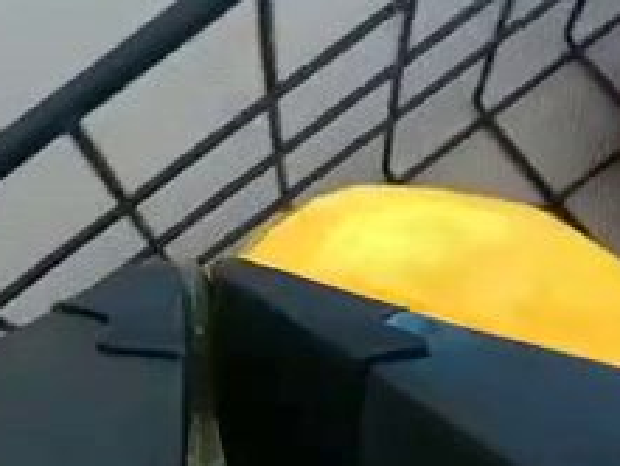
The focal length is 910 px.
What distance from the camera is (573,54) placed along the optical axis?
0.249m

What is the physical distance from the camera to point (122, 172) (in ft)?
0.787

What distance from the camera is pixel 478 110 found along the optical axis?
24.6cm

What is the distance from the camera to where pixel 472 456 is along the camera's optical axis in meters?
0.053

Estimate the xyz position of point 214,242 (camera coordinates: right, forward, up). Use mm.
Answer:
(-25, 237, -2)

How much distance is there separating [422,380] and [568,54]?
20.4 cm

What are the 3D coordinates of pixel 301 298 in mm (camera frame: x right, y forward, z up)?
(-1, 82, -6)

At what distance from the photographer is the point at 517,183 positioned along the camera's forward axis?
0.799 feet

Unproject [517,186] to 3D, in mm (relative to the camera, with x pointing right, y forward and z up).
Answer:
(50, 243, 12)

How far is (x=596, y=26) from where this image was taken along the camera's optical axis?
25.1 centimetres

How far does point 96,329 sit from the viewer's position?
0.236 ft

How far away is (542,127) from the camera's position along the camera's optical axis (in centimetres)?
24.7

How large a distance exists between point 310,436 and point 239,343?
2.3 centimetres

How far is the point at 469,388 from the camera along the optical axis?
60 mm
